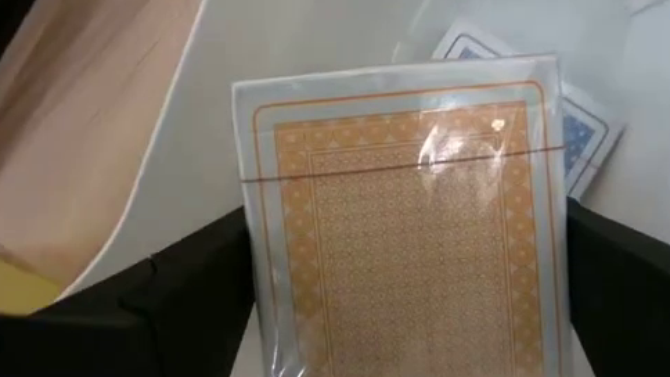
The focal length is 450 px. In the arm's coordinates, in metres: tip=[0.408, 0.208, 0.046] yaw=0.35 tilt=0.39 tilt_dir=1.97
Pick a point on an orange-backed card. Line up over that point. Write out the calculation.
Orange-backed card: pixel (409, 239)
Where the gripper would land: (403, 218)
Error right in the picture ≈ 0.000 m
Error up in the picture ≈ -0.001 m
Picture right, in the arm's axes = (cos(yaw), sin(yaw)) = (cos(0.35), sin(0.35)) = (0.939, 0.343)
Picture up, in the arm's axes = (-sin(yaw), cos(yaw)) = (-0.343, 0.939)
Move = error right × picture right + error up × picture up = 0.000 × (0.939, 0.343) + (-0.001) × (-0.343, 0.939) = (0.000, -0.001) m
Target = tip + move = (0.408, 0.208) + (0.000, -0.001) = (0.408, 0.207) m
Length of the move = √(0.000² + (-0.001)²) = 0.001 m
Lined up before the move (within 0.02 m)? 0.001 < 0.02, so yes
